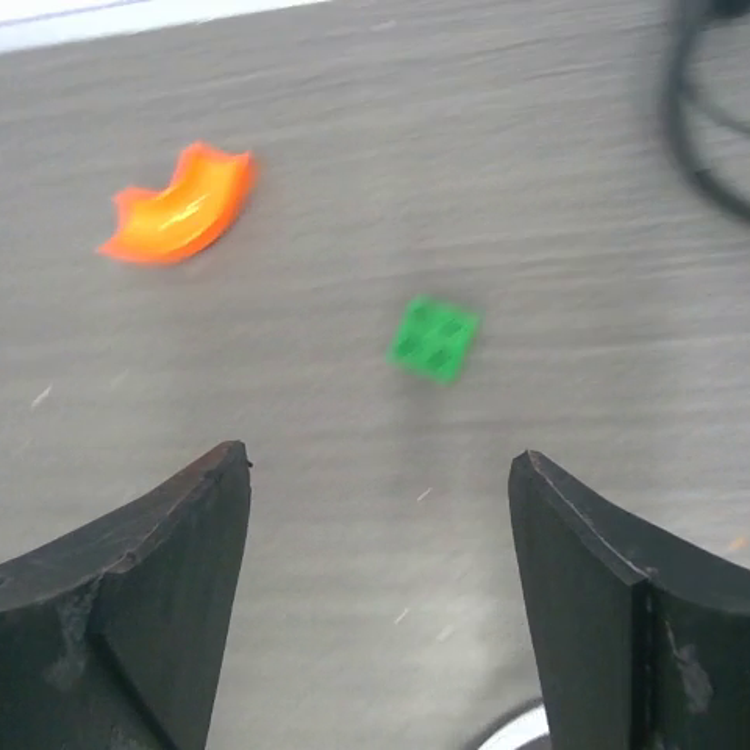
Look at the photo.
Q1. If I tell you to grab whichever is farther left in the image, which do you take, the black headphones at (694, 171) or the green block at (433, 339)?
A1. The green block.

Q2. If a spotlight sweeping sideways lit the green block at (433, 339) first and then the black headphones at (694, 171), which way was it moving, right or left?
A2. Right.

Q3. Which is safer from a crop that removes the bottom part of the photo, the black headphones at (694, 171) or the green block at (433, 339)?
A3. The black headphones.

